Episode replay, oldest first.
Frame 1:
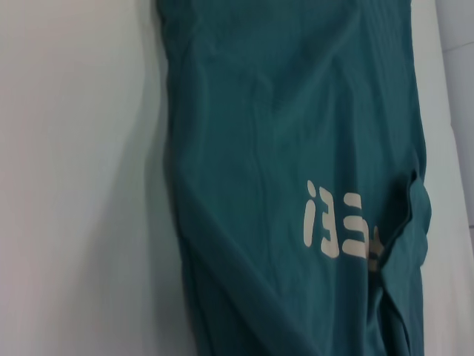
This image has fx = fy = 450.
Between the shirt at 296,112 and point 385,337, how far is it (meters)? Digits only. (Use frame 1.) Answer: 0.22
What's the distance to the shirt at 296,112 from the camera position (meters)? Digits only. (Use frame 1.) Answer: 0.34
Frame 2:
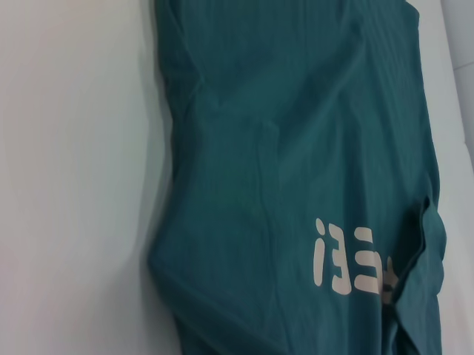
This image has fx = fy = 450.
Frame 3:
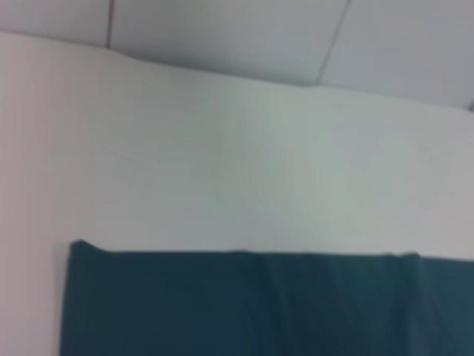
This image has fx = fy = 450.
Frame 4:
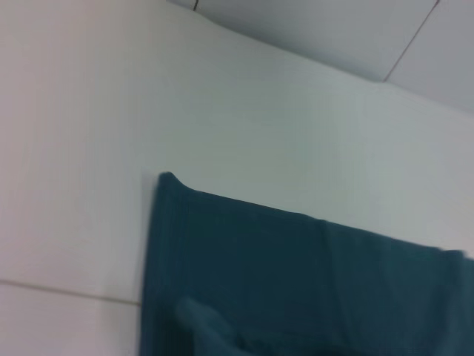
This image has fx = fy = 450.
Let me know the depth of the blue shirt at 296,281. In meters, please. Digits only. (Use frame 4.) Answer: 0.39
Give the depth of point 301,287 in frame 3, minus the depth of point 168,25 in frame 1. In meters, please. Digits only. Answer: 0.19
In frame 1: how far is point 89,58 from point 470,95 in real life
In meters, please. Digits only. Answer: 0.91
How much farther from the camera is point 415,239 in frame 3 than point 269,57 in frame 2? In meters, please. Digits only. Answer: 0.20
